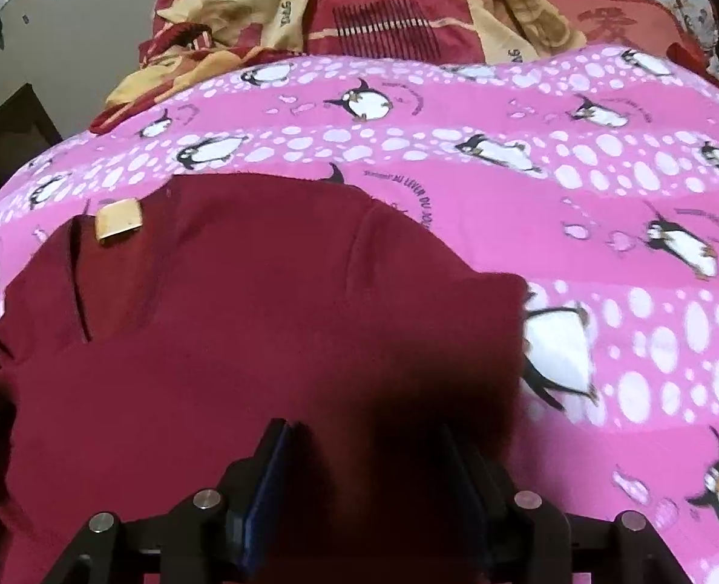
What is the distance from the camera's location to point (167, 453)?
12.0 cm

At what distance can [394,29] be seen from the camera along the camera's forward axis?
18.29 inches

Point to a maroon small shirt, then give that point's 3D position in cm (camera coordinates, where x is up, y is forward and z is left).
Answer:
(226, 326), at (-1.3, 14.7, 5.5)

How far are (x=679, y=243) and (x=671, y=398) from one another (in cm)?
8.6

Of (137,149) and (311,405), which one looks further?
(137,149)

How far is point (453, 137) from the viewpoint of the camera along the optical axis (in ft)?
0.74

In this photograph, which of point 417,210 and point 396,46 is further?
point 396,46

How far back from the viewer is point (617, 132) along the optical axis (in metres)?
0.20

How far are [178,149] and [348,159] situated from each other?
0.14m

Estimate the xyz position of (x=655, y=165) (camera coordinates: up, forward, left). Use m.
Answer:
(0.090, 0.178, -0.193)

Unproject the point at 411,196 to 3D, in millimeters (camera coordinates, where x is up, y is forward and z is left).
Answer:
(46, 175, -25)

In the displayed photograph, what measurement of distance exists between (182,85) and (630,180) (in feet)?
1.36

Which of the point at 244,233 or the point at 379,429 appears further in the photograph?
the point at 244,233

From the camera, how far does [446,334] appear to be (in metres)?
0.12

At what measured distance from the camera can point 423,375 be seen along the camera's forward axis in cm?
12.0

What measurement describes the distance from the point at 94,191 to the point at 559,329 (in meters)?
0.32

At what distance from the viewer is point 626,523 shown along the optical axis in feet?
0.19

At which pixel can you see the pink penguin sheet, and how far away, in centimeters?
[674, 253], 14.3 centimeters

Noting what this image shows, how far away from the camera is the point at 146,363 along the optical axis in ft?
0.48
